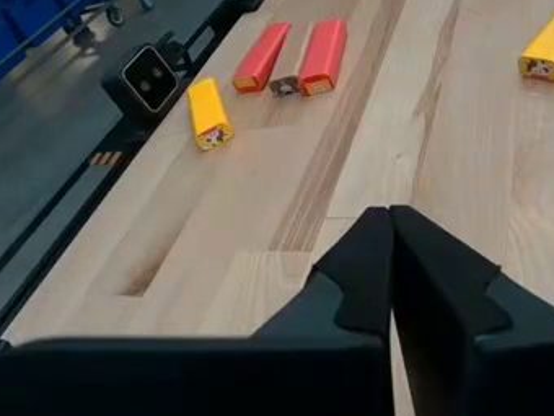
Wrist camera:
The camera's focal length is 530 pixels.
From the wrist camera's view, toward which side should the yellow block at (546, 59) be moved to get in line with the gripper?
Left.
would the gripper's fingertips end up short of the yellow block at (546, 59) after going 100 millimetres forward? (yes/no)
Yes.
